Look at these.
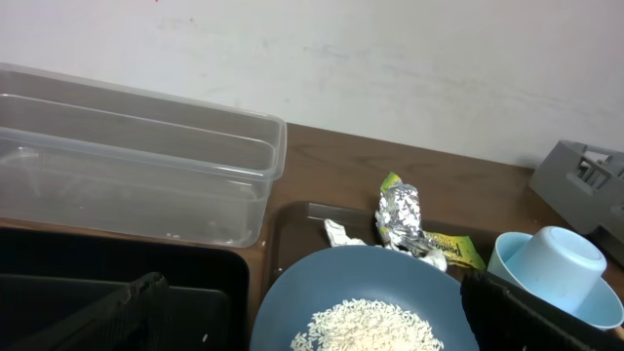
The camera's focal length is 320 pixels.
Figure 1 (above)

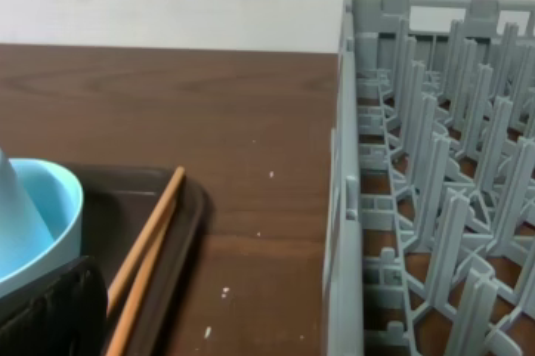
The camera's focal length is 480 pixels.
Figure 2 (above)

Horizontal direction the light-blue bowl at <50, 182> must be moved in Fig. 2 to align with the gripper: right.
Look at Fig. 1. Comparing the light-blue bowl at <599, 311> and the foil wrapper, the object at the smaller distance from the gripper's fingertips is the foil wrapper.
